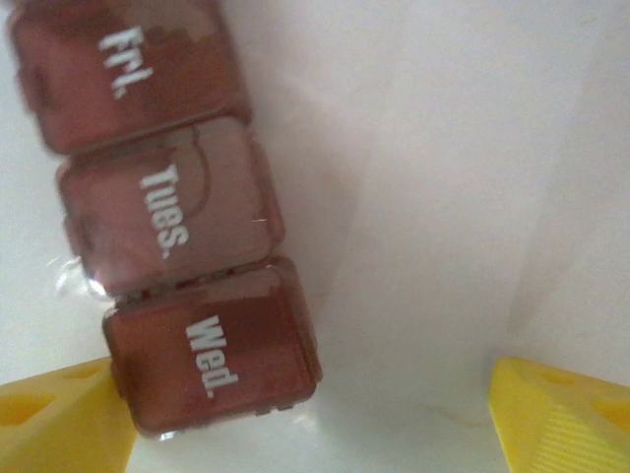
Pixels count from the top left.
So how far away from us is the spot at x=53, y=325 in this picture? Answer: 9.8 centimetres
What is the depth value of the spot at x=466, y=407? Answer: 9.5 centimetres
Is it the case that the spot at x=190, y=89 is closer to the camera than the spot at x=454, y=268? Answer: Yep
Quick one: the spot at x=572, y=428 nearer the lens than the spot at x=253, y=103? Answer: Yep
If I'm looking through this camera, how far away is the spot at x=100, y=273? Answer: 7.3 centimetres
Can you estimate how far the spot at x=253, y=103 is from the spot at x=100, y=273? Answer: 5.0 centimetres
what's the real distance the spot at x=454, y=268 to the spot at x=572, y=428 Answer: 3.8 centimetres
